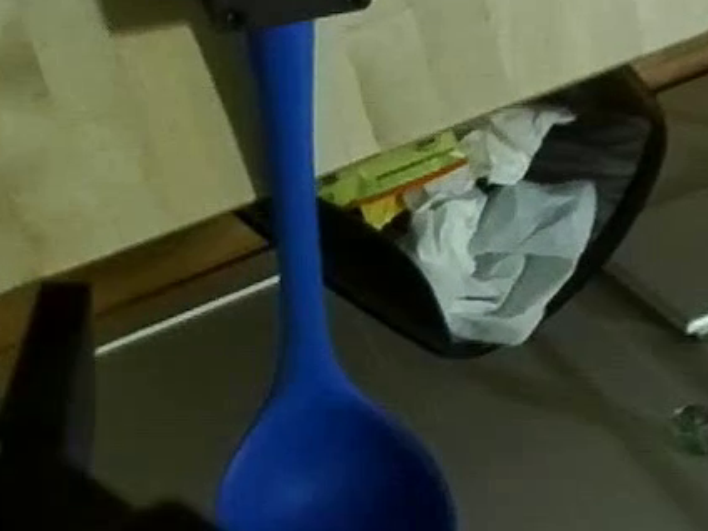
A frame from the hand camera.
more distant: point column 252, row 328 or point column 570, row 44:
Point column 252, row 328
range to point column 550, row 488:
34.9 inches
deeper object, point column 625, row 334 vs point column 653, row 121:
Point column 625, row 334
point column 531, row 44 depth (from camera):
16.1 inches
